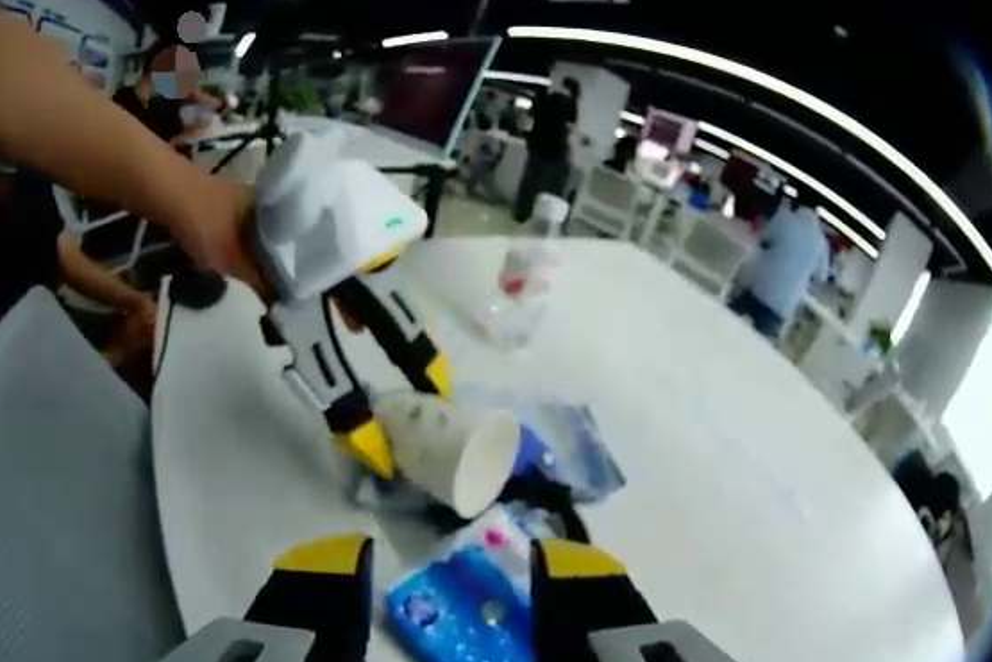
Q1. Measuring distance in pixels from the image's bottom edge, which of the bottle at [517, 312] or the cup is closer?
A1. the cup

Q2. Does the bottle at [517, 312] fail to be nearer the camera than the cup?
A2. yes

